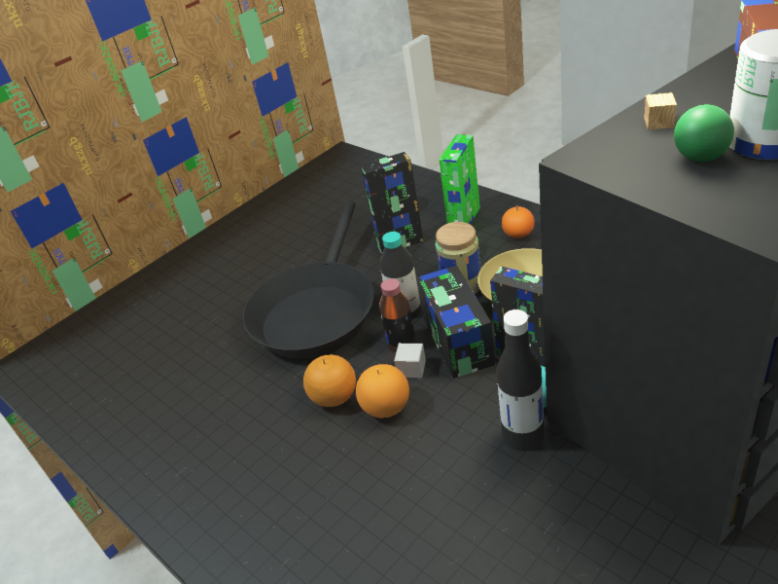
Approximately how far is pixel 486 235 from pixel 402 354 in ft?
1.29

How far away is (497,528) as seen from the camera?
966mm

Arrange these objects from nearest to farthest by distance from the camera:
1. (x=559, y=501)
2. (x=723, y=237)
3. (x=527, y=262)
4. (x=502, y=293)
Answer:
(x=723, y=237) < (x=559, y=501) < (x=502, y=293) < (x=527, y=262)

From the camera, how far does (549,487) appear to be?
1000 mm

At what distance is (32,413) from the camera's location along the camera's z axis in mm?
1275

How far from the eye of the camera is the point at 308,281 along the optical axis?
1413 millimetres

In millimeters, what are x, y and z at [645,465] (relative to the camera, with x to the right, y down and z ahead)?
(328, 222, 940)

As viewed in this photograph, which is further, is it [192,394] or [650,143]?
[192,394]

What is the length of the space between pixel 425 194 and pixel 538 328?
0.59m

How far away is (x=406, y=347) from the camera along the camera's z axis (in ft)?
3.92

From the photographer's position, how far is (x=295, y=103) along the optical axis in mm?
1718

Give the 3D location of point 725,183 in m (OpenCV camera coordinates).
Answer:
(0.334, -0.107, 0.728)

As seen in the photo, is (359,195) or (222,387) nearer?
(222,387)

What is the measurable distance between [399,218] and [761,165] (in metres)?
0.78

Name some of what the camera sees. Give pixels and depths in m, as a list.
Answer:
- bottle (519, 386): 0.967 m

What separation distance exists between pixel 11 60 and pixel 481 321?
0.90 meters

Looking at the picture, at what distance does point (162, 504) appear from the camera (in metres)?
1.08

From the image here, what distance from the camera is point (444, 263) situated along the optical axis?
50.49 inches
